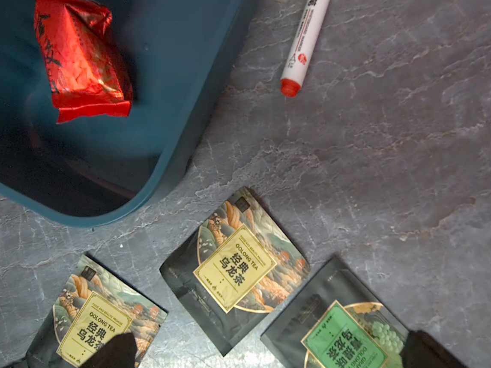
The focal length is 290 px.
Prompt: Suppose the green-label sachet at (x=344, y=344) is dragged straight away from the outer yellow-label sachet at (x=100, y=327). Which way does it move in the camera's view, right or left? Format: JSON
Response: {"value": "right"}

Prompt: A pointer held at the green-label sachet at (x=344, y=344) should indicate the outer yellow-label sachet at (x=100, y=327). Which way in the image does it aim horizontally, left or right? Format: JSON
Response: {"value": "left"}

